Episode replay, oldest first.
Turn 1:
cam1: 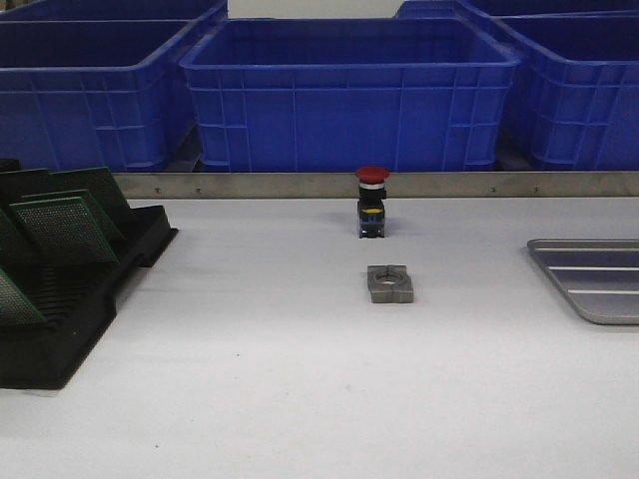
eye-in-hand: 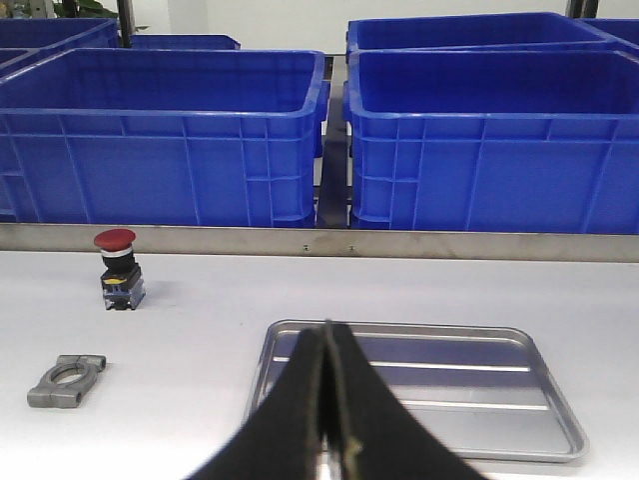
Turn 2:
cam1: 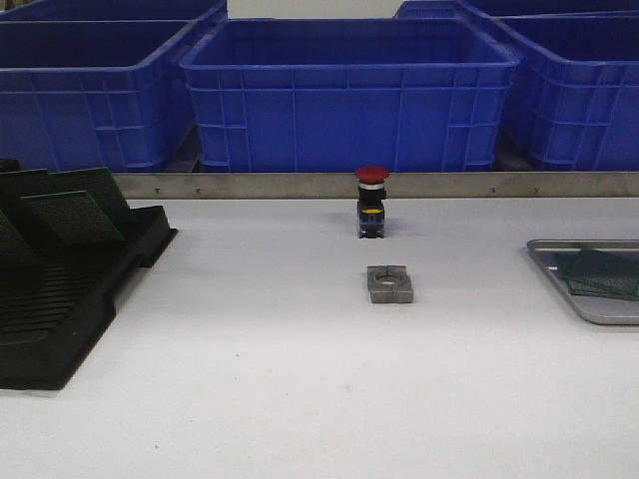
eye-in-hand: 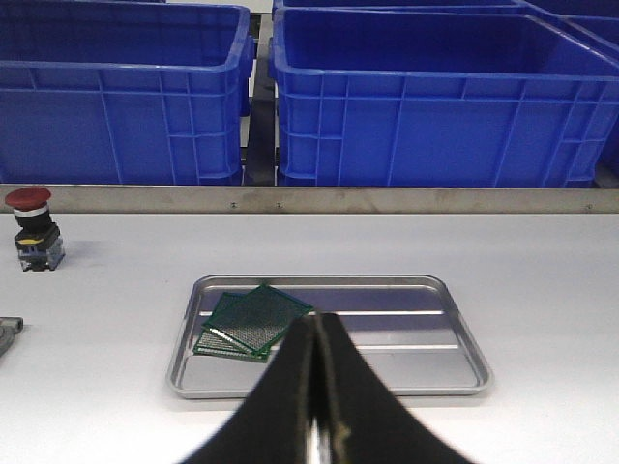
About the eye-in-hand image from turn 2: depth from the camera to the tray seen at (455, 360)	36 centimeters.
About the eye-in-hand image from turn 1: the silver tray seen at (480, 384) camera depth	38 centimeters.
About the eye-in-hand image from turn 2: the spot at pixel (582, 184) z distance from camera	59 centimeters.
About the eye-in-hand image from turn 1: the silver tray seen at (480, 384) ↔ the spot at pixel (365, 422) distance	34 centimeters.
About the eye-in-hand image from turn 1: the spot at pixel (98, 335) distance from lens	45 centimeters.
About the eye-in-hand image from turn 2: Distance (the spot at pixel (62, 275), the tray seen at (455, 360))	36 centimeters.
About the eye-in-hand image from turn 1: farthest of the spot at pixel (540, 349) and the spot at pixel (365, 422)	The spot at pixel (540, 349).
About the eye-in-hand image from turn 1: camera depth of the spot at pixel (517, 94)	75 centimeters.
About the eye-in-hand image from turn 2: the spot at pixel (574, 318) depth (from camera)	41 centimeters.
